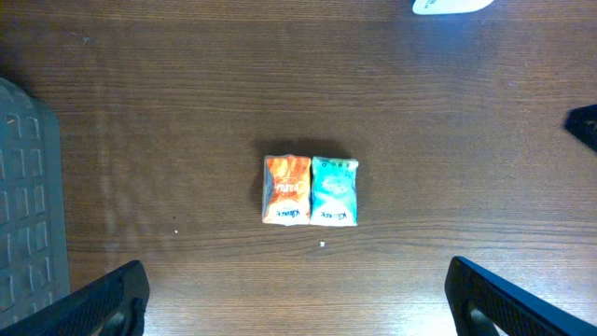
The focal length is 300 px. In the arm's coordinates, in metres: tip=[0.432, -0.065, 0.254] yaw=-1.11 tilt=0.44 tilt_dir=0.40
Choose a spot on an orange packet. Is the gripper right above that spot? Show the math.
Orange packet: at (286, 174)
Where the gripper would land: (292, 195)
Offset right in the image ≈ -0.006 m
Offset up in the image ≈ 0.023 m
Image right, in the arm's axes = (cos(yaw), sin(yaw)) = (cos(-1.11), sin(-1.11)) = (0.445, -0.896)
Image up, in the arm's axes = (-sin(yaw), cos(yaw)) = (0.896, 0.445)
Move = offset right × image right + offset up × image up = -0.006 × (0.445, -0.896) + 0.023 × (0.896, 0.445) = (0.018, 0.016) m
New position = tip + move = (0.432, -0.065) + (0.018, 0.016) = (0.450, -0.049) m
Distance to move = √(0.018² + 0.016²) = 0.024 m
Lined up (within 0.02 m)? 0.024 ≥ 0.02, so no
